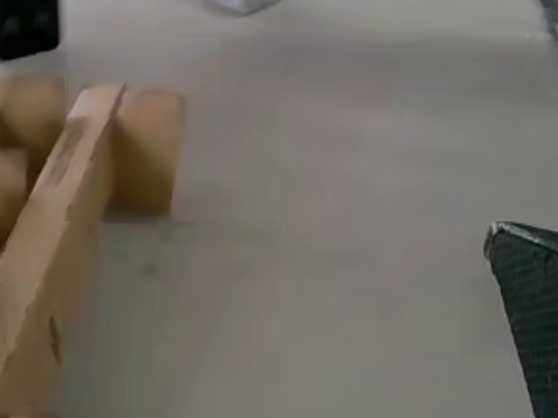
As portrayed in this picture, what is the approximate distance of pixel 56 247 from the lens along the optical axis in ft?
0.680

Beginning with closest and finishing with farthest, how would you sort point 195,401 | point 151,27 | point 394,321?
point 195,401 → point 394,321 → point 151,27

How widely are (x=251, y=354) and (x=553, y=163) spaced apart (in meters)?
0.171

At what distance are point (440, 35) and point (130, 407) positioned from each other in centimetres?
28.7

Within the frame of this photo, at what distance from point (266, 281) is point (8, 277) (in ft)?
0.290

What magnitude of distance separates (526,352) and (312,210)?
0.187 m

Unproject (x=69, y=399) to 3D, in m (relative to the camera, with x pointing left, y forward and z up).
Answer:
(0.058, 0.202, -0.053)

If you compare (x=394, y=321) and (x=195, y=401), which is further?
(x=394, y=321)

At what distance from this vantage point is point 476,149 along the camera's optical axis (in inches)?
13.02

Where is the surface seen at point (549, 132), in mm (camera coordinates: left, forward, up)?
(-117, 349, 34)

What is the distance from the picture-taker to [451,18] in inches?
17.10

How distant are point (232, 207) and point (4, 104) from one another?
9.1cm

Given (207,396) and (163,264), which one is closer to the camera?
(207,396)

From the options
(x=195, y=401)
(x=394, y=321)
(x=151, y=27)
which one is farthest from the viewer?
(x=151, y=27)

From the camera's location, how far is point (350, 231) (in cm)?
27.7

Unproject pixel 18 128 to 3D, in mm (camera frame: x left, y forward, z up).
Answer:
(93, 259, 29)

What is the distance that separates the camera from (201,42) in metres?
0.379

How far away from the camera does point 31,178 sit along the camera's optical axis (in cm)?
25.8

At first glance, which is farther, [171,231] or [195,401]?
[171,231]

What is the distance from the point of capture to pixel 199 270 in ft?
0.824

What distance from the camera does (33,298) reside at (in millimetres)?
191

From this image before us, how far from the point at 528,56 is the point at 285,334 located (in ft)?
0.797

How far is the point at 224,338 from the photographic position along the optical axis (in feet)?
0.751
